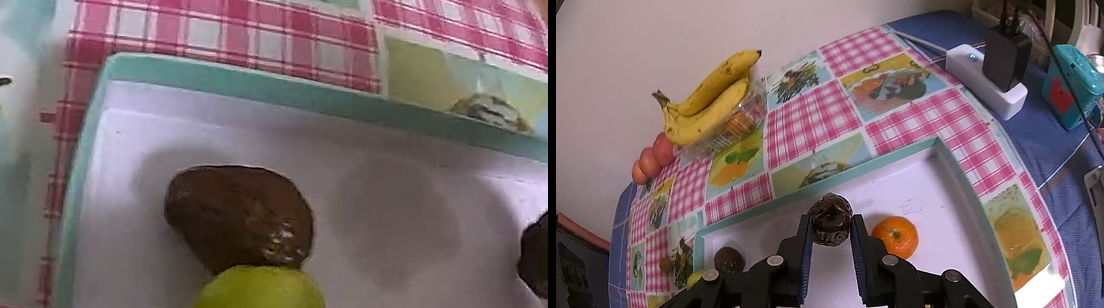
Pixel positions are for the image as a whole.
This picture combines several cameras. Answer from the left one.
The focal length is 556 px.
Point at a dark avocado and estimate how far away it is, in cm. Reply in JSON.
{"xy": [237, 212], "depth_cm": 14.3}
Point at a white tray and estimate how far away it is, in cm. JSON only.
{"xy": [427, 122], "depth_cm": 18.4}
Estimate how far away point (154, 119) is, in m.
0.168
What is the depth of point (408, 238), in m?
0.190
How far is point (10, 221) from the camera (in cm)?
15.0
